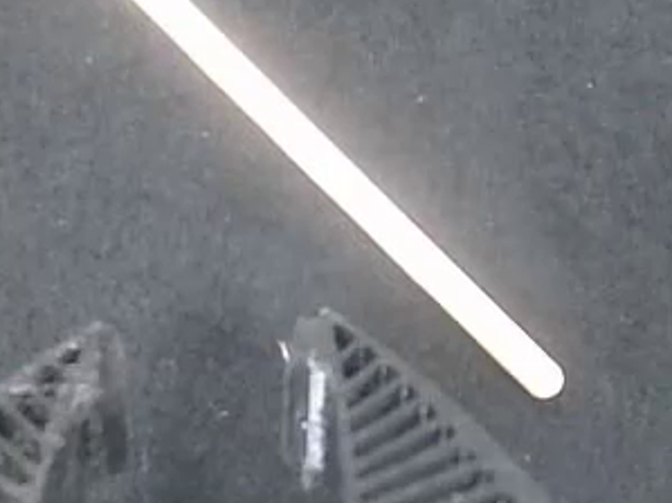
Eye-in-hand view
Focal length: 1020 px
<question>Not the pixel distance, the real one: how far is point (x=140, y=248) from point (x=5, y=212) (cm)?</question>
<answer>Approx. 2.1 cm.</answer>
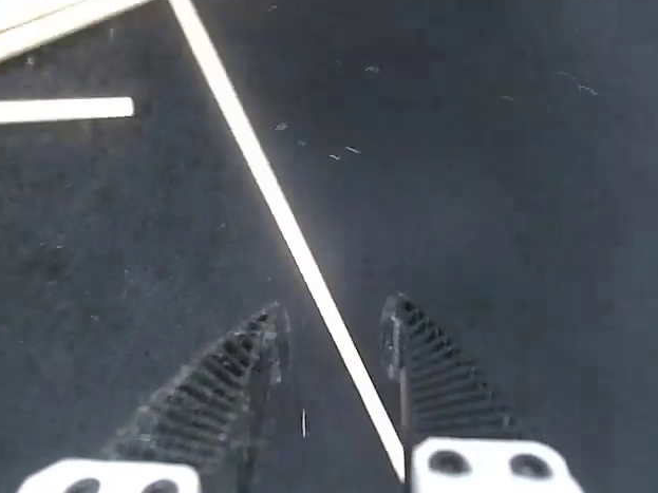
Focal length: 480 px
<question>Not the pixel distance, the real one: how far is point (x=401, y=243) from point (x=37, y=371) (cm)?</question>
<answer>Approx. 13.7 cm.</answer>
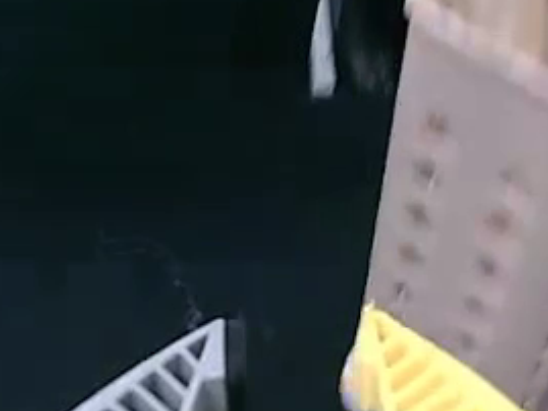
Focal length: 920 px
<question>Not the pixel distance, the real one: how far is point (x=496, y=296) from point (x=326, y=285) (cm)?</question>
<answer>Approx. 12.6 cm.</answer>
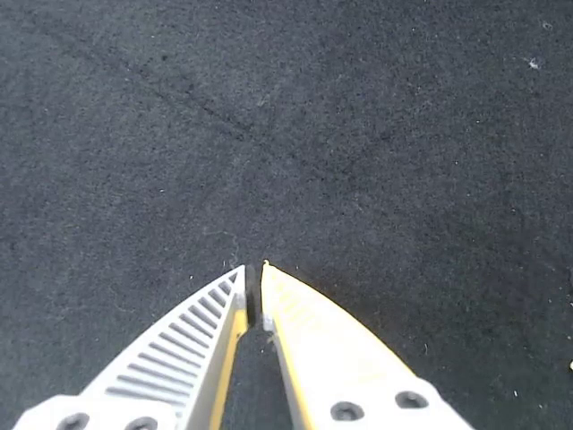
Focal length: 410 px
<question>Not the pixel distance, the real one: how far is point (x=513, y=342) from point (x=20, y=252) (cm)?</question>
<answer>Approx. 21.1 cm.</answer>
